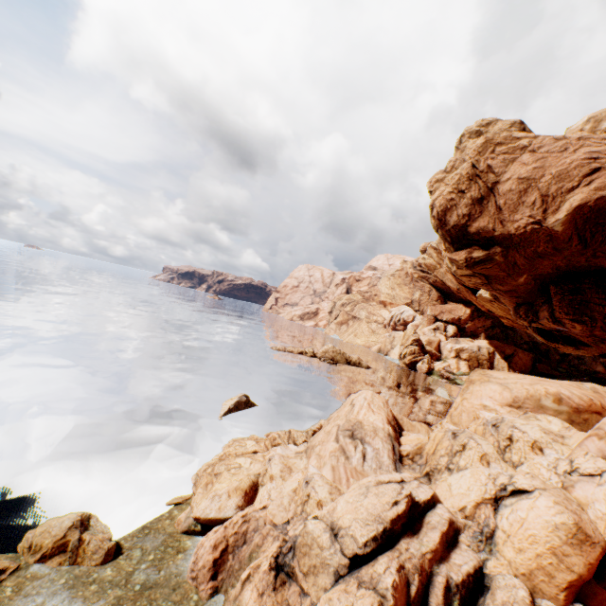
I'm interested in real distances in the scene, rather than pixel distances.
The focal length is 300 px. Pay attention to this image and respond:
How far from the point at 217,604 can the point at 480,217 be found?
39.3m

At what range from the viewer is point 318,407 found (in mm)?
26781

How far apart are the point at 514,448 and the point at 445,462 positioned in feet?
5.89

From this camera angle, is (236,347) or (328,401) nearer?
(328,401)

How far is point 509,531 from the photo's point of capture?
642 centimetres

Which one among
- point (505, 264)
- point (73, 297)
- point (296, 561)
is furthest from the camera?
point (73, 297)

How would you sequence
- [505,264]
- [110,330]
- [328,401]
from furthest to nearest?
[110,330] → [505,264] → [328,401]

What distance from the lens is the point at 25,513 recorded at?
10.0m

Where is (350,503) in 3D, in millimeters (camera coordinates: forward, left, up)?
(6848, -1081, -4526)

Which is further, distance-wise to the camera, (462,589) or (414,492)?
(414,492)

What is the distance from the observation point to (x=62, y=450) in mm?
13586

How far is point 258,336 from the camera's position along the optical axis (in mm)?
59781

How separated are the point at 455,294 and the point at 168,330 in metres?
67.9

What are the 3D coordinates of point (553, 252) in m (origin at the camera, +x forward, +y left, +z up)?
(30.66, -25.34, 5.13)

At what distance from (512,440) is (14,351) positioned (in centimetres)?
3220

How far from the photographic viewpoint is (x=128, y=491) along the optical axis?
39.4 feet

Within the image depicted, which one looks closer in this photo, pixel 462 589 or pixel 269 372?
pixel 462 589

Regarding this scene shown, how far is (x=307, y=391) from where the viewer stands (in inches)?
1214

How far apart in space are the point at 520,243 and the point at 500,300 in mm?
19865

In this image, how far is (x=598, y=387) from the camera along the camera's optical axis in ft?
32.7

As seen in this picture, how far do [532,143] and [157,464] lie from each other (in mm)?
43663

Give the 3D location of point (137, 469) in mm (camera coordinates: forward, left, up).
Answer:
(13469, 7345, -7387)

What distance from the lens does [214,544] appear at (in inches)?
319
